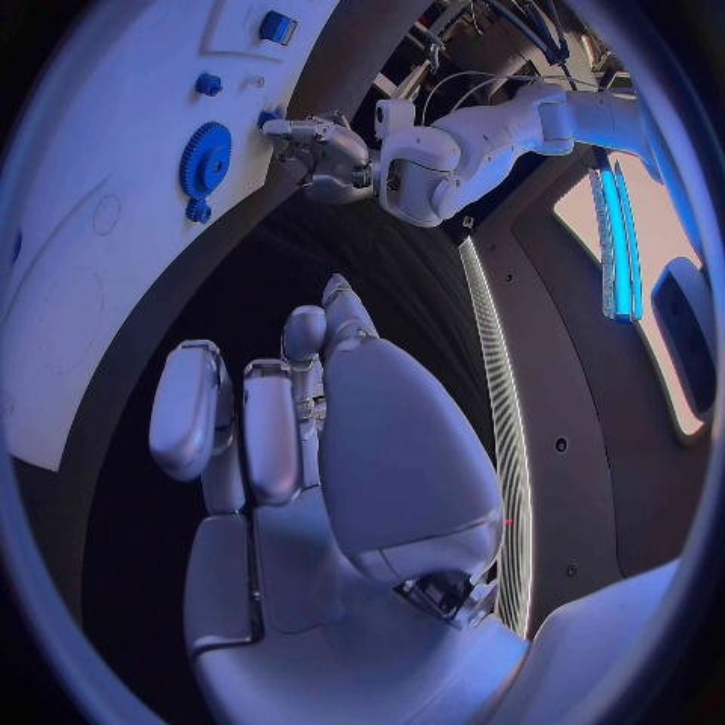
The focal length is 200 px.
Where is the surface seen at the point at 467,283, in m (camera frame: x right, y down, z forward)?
(1.329, -0.767, 2.182)

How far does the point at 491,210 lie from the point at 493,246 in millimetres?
656

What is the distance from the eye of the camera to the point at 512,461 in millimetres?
1093

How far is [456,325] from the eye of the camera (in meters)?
1.470

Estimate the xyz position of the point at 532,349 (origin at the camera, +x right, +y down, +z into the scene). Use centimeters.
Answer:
(140.7, -8.3, 128.1)

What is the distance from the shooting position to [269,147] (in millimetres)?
214

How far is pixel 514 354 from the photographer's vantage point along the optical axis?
1431 millimetres

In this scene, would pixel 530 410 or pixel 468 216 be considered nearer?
pixel 530 410

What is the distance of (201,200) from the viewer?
142 millimetres

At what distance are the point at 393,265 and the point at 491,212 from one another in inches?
92.27

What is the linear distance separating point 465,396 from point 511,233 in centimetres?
188.6

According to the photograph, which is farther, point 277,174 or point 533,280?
point 533,280

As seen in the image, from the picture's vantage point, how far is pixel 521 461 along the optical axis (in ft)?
3.510

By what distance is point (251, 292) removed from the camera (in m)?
0.580

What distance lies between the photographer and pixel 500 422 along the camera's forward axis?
4.132ft

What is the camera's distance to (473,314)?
6.112 feet

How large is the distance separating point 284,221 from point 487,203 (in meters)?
2.888

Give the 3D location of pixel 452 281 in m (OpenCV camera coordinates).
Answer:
(0.924, -0.630, 1.799)

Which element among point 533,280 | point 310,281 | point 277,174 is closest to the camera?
point 277,174

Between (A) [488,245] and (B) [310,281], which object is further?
(A) [488,245]

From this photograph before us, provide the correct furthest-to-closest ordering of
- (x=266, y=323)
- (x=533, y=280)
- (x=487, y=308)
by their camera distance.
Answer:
(x=487, y=308)
(x=533, y=280)
(x=266, y=323)

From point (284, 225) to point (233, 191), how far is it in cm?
63.7

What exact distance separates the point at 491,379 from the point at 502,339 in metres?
0.384
